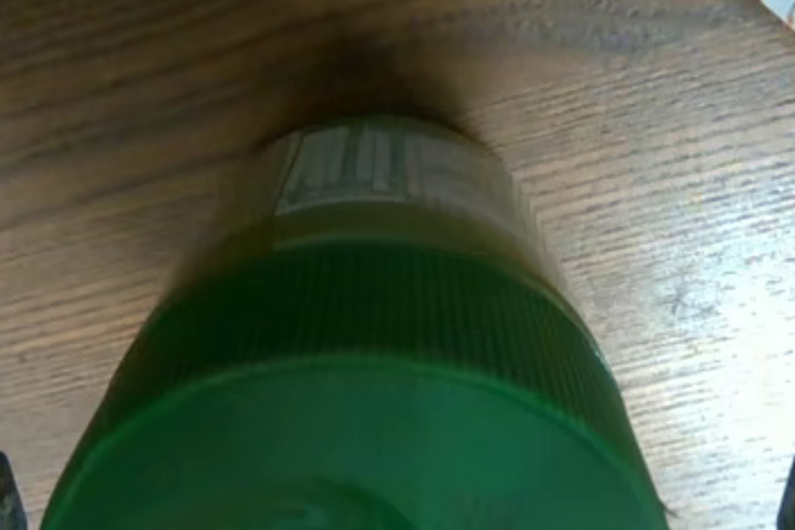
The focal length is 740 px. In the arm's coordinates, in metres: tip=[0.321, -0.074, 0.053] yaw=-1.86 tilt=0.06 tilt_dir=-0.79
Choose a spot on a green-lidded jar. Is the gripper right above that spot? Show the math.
Green-lidded jar: pixel (358, 469)
Going straight down, the gripper lands at: (398, 277)
Error right in the image ≈ -0.005 m
Error up in the image ≈ 0.021 m, after correcting for the viewing angle (in raw pixels, the point is below the landing spot)
Image right, in the arm's axes = (cos(yaw), sin(yaw)) = (cos(-1.86), sin(-1.86)) = (-0.285, -0.958)
Image up, in the arm's axes = (-sin(yaw), cos(yaw)) = (0.958, -0.285)
Move = error right · image right + error up · image up = -0.005 · (-0.285, -0.958) + 0.021 · (0.958, -0.285) = (0.022, -0.001) m
New position = tip + move = (0.321, -0.074) + (0.022, -0.001) = (0.343, -0.075) m
Distance to move = √(0.022² + (-0.001)²) = 0.022 m
Lined up (within 0.02 m)? 0.022 ≥ 0.02, so no
